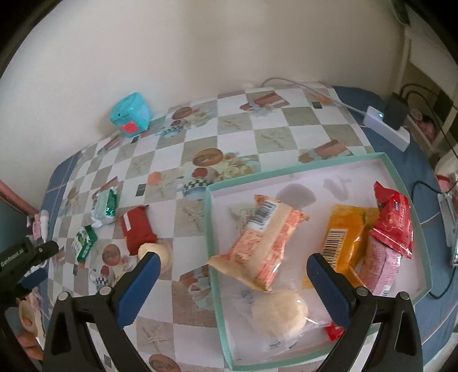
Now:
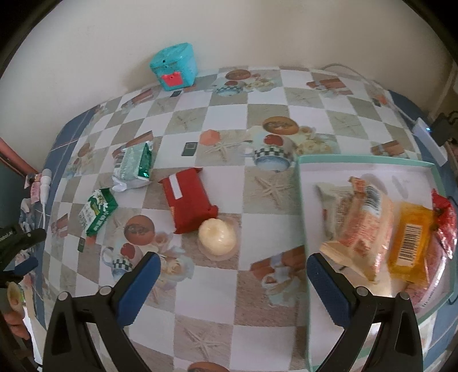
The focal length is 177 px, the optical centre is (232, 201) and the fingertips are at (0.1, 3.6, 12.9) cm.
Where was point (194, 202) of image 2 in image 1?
[137, 232]
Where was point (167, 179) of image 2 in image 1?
[122, 216]
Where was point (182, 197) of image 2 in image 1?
[131, 229]
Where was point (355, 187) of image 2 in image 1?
[257, 204]
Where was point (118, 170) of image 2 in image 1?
[94, 211]
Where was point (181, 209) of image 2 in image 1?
[131, 238]
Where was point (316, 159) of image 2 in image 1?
[225, 185]
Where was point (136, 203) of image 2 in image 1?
[109, 235]
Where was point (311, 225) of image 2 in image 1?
[223, 242]
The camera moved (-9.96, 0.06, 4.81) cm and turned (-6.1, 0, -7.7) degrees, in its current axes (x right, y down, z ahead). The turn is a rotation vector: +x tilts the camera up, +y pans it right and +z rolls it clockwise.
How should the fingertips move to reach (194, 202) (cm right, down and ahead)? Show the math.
Same point in image 1: (137, 232)
Lens distortion: too large to triangulate
Depth by eye ≈ 18.0 cm
Right of the camera = (x − centre x) × depth ÷ focal length = (194 − 232) × 18.0 ÷ 177 = -3.9 cm
Down from the camera = (y − centre y) × depth ÷ focal length = (202 − 201) × 18.0 ÷ 177 = 0.1 cm
From the fingertips = (right, down, depth) − fingertips = (-3.9, 0.1, 18.0) − (0.1, 3.6, 12.9) = (-4.0, -3.5, 5.1) cm
Would the fingertips close on that exact spot? no
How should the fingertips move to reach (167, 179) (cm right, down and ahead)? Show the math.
Same point in image 1: (122, 216)
Lens distortion: too large to triangulate
Depth by eye ≈ 19.5 cm
Right of the camera ≈ -7.5 cm
Down from the camera ≈ -2.6 cm
From the fingertips = (right, down, depth) − fingertips = (-7.5, -2.6, 19.5) − (0.1, 3.6, 12.9) = (-7.6, -6.2, 6.6) cm
Would the fingertips close on that exact spot? no
